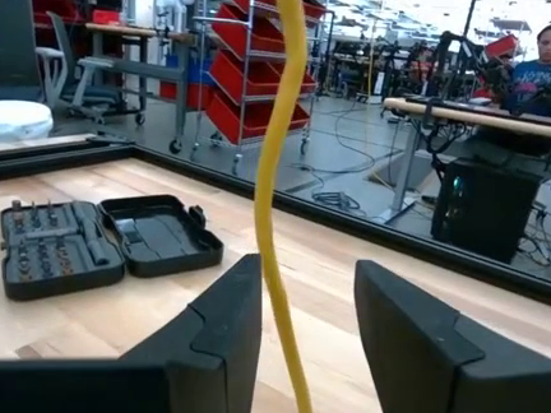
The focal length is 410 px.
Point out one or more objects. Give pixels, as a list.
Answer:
- yellow cord [267, 191]

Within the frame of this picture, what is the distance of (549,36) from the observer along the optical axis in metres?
2.869

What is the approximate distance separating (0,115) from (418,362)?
1.847 metres

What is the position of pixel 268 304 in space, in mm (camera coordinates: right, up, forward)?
(-6, -83, 354)

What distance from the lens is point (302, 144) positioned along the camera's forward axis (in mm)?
4252

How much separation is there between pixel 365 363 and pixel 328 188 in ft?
9.915

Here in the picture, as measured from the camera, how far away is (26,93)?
2.459 m

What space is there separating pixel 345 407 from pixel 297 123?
375.0 centimetres

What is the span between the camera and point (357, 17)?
16.193 feet

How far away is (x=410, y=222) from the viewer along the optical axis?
277.8cm

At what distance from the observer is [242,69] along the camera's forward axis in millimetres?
3130

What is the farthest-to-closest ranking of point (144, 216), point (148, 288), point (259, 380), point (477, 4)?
point (477, 4) > point (144, 216) > point (148, 288) > point (259, 380)

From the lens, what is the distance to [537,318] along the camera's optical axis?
38.8cm

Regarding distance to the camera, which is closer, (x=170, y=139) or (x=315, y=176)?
(x=315, y=176)

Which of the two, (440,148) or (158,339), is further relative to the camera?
(440,148)

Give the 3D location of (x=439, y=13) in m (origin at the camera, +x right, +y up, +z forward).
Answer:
(1.779, 2.102, 4.471)

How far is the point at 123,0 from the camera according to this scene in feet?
13.076

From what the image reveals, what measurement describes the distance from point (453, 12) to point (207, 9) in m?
2.771
